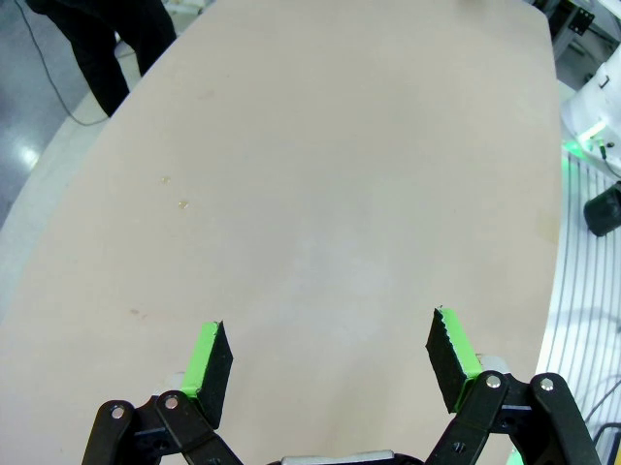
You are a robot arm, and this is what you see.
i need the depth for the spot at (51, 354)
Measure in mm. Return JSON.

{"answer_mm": 308}

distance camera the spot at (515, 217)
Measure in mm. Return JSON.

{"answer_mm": 391}

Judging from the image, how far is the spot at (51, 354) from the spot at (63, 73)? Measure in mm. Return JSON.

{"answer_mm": 1992}

